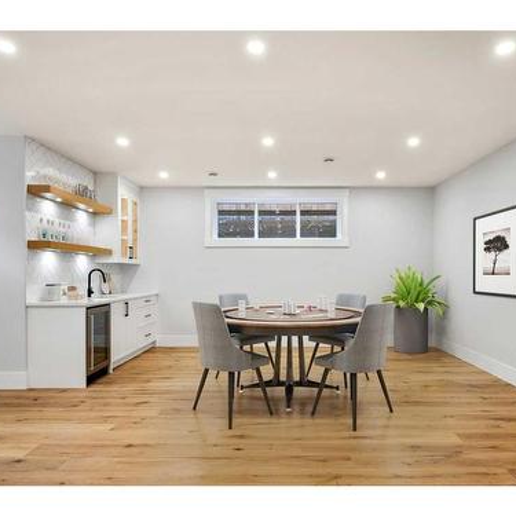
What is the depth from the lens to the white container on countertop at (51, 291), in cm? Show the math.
Edge pixels: (42, 292), (62, 292)
Real span across the view ≈ 20.2 cm
Span in the image = 62 − 42 = 20 px
Focal length ≈ 460 px
Distance = focal length × real span / span in the image = 460 × 20.2 / 20 = 464.6 cm
